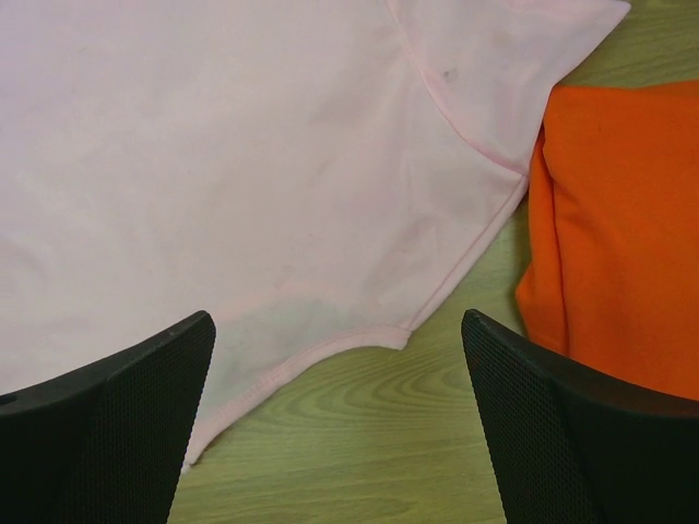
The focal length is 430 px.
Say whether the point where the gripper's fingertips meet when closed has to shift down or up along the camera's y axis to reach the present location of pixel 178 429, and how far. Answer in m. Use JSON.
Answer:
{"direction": "down", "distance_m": 0.027}

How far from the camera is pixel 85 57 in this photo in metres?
0.332

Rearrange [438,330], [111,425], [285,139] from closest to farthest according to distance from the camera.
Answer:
1. [111,425]
2. [438,330]
3. [285,139]

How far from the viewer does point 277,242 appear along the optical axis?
30.2cm

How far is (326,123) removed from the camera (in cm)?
30.1

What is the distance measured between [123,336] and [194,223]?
0.329 ft

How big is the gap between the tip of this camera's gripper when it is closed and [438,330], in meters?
0.149

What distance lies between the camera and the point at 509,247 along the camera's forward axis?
0.278 m

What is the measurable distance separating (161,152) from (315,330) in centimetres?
17.6

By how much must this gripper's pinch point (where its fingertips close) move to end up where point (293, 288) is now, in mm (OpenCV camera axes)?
(-35, -3, 149)

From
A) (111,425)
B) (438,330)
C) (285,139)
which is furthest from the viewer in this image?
(285,139)

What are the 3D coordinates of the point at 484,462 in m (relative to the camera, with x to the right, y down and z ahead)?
(0.085, 0.127, 0.274)

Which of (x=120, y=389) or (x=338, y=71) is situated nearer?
(x=120, y=389)

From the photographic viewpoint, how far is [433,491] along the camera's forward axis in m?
0.278

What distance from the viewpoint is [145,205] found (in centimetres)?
31.8

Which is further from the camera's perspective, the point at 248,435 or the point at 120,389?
the point at 248,435

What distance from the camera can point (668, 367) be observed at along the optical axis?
0.225 metres

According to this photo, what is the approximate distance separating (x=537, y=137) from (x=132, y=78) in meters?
0.296

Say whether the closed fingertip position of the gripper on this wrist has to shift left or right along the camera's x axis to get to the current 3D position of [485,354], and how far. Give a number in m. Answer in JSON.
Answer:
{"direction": "right", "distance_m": 0.045}

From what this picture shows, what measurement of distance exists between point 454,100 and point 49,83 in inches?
12.39

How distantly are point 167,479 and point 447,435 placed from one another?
0.679ft

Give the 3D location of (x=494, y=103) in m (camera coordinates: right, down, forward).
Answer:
(0.094, -0.107, 0.284)

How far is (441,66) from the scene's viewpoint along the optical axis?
29.1 centimetres

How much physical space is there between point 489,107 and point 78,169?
30.9 centimetres

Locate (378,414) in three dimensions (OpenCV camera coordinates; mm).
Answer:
(17, 100, 285)

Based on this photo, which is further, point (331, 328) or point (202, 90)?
point (202, 90)

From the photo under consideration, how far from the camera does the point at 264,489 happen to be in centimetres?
29.5
